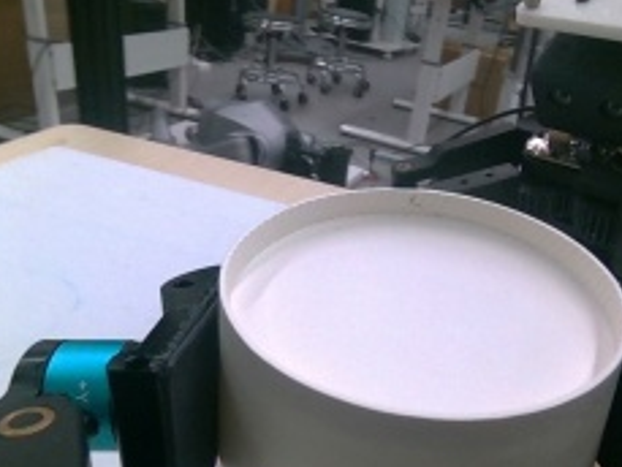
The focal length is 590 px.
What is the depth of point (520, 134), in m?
0.222
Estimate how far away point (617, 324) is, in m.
0.084
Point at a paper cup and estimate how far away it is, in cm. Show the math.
Pixel: (427, 324)
Edge pixels: (224, 408), (604, 414)
Apparent size = sqrt((604 - 224)**2 + (414 - 408)**2) = 380 px
Physical size ~ 5.2 cm
Depth = focal length * physical size / apparent size = 590 * 5.2 / 380 = 8.1 cm
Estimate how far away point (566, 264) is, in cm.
9.7
